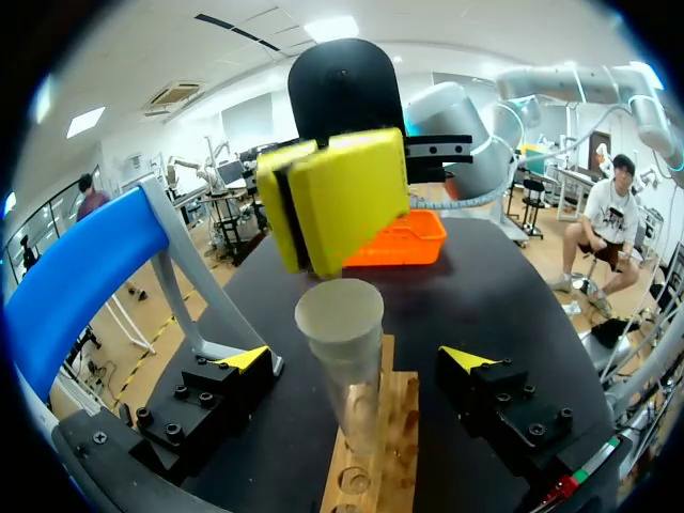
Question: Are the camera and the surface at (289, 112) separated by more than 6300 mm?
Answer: No

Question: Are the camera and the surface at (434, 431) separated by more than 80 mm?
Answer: Yes

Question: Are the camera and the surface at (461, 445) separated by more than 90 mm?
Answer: Yes

